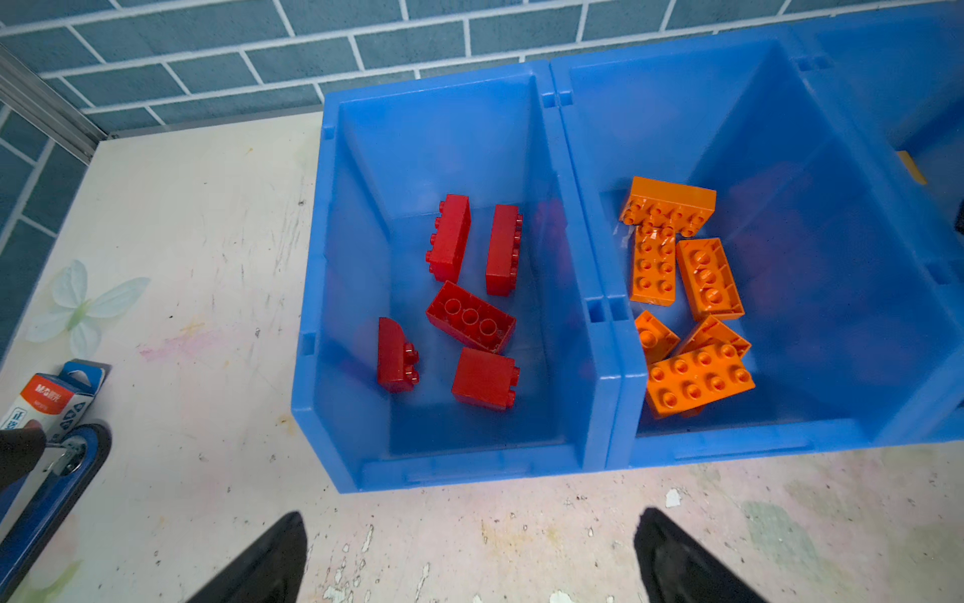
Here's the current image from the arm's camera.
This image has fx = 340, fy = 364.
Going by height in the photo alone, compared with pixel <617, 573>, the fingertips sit higher.
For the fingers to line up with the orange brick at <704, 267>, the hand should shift 17.9 centimetres right.
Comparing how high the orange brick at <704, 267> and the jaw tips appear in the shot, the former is higher.
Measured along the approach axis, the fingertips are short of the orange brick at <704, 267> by 18.7 centimetres.
